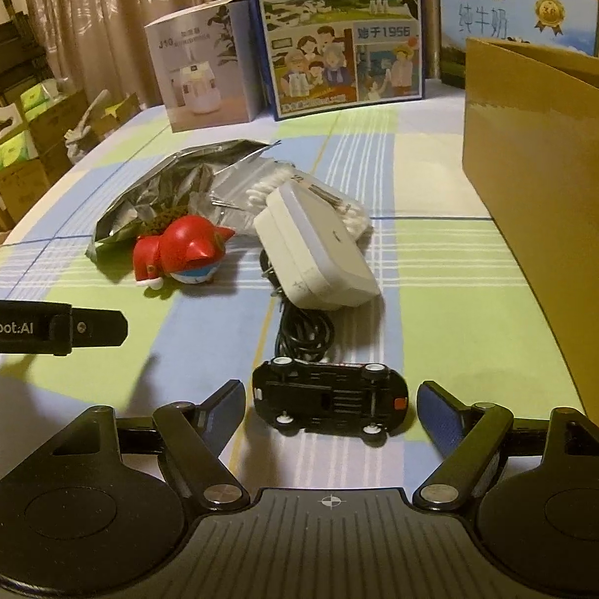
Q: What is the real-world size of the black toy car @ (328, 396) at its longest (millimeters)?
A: Approx. 66 mm
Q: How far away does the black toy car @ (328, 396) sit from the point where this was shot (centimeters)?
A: Approx. 15.1 cm
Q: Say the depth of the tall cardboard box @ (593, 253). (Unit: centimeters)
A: Approx. 13.3 cm
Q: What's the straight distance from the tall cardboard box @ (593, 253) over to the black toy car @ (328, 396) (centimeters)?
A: Approx. 13.3 cm
